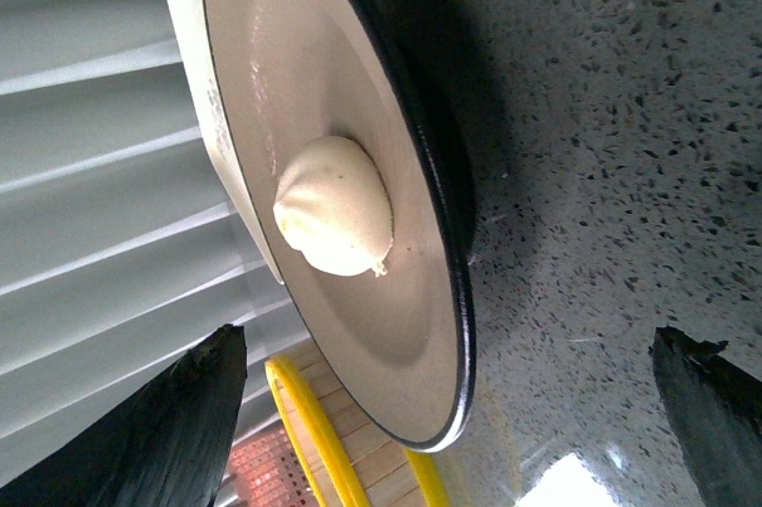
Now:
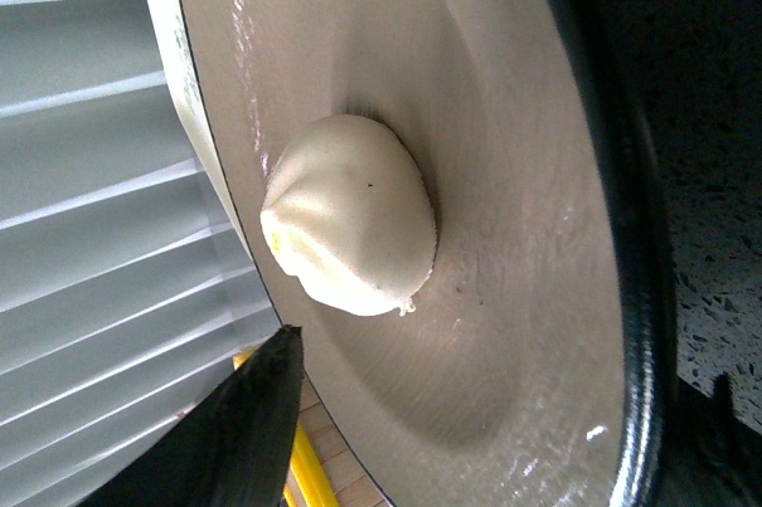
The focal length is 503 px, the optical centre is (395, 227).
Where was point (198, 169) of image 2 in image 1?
[230, 211]
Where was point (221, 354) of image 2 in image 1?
[259, 387]
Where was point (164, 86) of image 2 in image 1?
[199, 139]
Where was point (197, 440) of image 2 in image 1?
on the gripper
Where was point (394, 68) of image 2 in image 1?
[355, 102]
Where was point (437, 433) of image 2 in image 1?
[407, 359]
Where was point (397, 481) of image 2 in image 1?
[384, 407]
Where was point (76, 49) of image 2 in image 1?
[127, 113]
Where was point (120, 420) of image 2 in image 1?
hidden
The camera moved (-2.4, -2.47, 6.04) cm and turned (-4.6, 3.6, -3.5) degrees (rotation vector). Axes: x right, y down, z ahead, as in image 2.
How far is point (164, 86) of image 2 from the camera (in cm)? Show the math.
Match in image 1: (199, 139)
Lens distortion: small
With the camera's turn undone = (199, 139) rotated by (4.6, -3.6, 3.5) degrees = (165, 80)
Shift in y = 80 - 86 = -6 px, too small to triangulate
Depth ≈ 65.2 cm
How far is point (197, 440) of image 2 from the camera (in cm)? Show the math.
Match in image 1: it moves with the camera, so can't triangulate
Depth ≈ 6.6 cm
